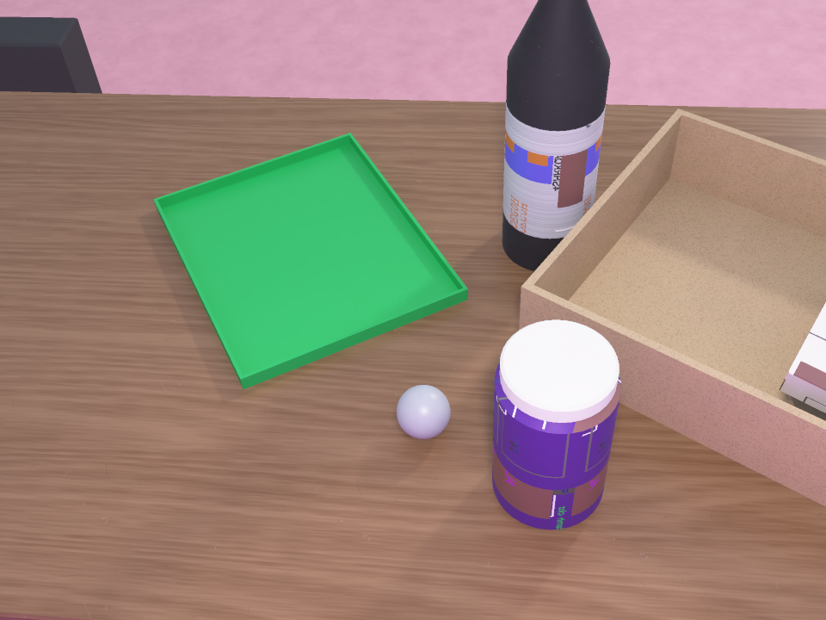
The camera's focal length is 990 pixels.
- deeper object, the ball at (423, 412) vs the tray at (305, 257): tray
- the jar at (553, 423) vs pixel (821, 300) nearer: jar at (553, 423)
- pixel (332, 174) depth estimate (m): 0.942
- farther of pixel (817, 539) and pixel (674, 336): pixel (674, 336)
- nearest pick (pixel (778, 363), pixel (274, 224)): pixel (778, 363)
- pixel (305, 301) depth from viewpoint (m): 0.831
